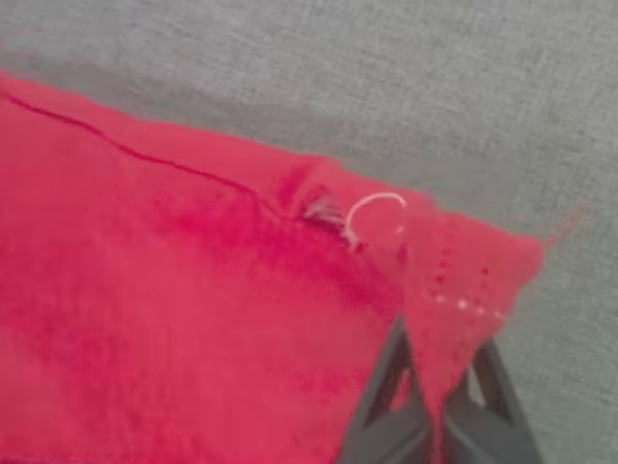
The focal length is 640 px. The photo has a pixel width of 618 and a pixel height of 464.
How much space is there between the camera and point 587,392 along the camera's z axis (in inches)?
6.37

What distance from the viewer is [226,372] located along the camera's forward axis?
167 mm

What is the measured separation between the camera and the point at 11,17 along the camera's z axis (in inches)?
9.16

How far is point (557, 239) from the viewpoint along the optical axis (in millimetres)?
171

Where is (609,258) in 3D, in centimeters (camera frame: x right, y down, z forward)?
(8.3, 0.8, 16.6)

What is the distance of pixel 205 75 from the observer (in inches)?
8.17

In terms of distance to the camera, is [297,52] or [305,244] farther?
[297,52]

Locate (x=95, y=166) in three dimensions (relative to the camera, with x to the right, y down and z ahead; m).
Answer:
(-0.054, -0.017, 0.177)

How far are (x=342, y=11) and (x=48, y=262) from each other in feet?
0.37

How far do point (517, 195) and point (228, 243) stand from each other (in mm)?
81

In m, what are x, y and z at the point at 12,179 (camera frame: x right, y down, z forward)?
(-0.076, -0.014, 0.181)

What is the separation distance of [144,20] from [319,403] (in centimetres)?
13.8

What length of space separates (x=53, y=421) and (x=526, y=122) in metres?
0.15

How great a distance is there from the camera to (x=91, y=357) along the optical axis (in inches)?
6.92

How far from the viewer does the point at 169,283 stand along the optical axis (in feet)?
0.56

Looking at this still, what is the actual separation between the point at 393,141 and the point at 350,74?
26 millimetres

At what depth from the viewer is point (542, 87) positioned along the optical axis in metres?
0.18

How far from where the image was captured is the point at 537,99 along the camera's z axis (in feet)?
0.59

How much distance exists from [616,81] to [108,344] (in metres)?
0.16
